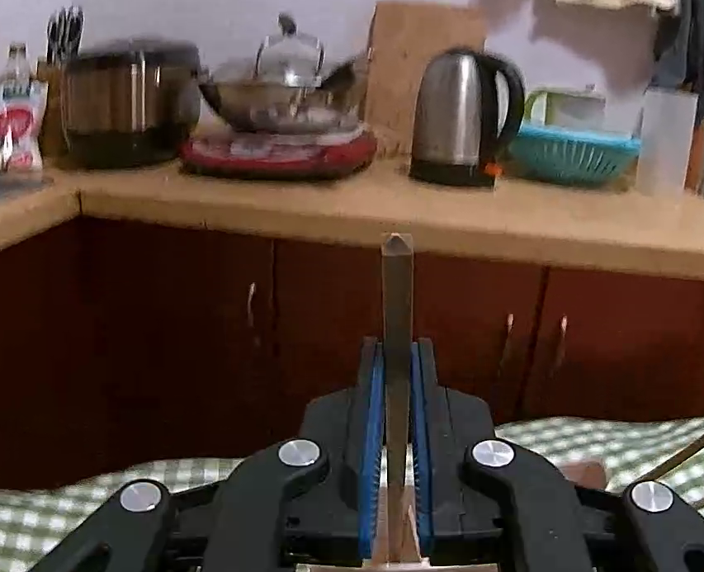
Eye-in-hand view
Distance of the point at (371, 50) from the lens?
41.5 inches.
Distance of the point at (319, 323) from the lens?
28.3 inches.
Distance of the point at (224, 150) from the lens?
31.0 inches.
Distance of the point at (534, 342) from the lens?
26.2 inches.
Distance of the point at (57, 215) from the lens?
27.2 inches.
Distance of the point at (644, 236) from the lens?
23.6 inches.
